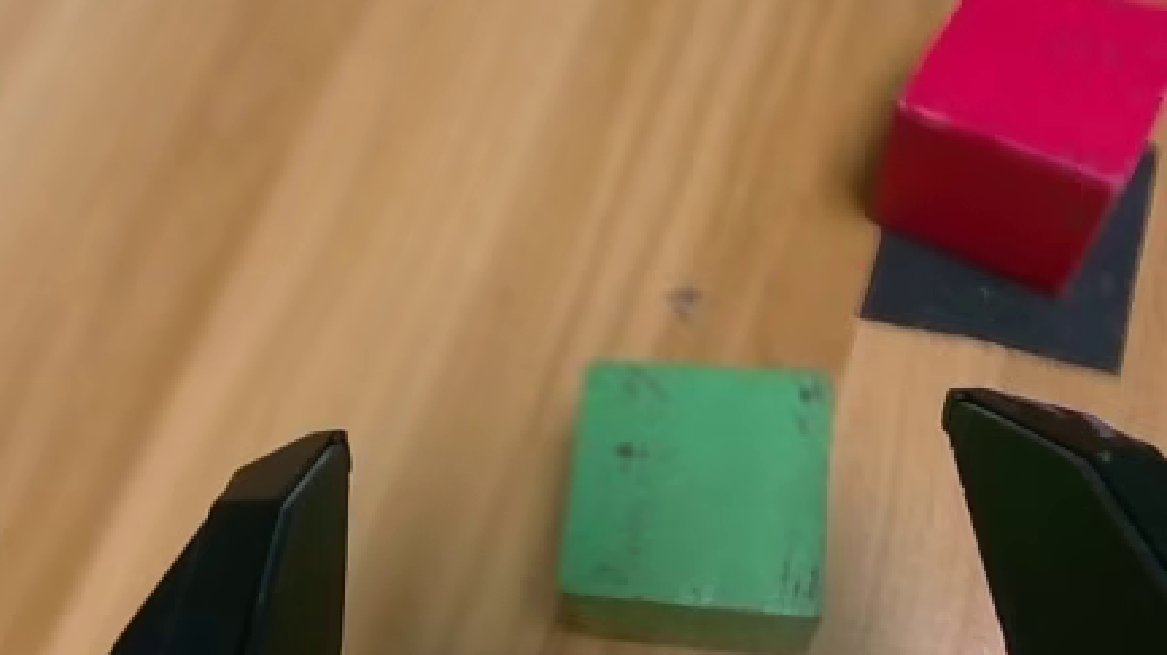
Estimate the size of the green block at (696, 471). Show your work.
Physical size ≈ 4.7 cm
Edge pixels: (687, 643), (703, 368)
Size in pixels = √((703 − 687)² + (643 − 368)²) = 275 px
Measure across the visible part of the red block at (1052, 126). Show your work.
Physical size ≈ 4.0 cm
Edge pixels: (922, 66), (1134, 164)
Size in pixels = √((1134 − 922)² + (164 − 66)²) = 234 px
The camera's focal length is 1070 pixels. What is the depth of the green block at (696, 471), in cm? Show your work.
Distance from the camera = focal length × physical size / size in pixels = 1070 × 4.7 / 275 = 18.3 cm
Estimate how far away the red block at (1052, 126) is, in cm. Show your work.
Distance from the camera = focal length × physical size / size in pixels = 1070 × 4.0 / 234 = 18.3 cm
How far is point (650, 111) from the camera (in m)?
0.251
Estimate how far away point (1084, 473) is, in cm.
9.6
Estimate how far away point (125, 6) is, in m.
0.297
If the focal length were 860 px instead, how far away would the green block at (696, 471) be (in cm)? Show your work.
Distance from the camera = focal length × physical size / size in pixels = 860 × 4.7 / 275 = 14.7 cm
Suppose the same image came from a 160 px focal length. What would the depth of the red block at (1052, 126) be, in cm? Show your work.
Distance from the camera = focal length × physical size / size in pixels = 160 × 4.0 / 234 = 2.7 cm
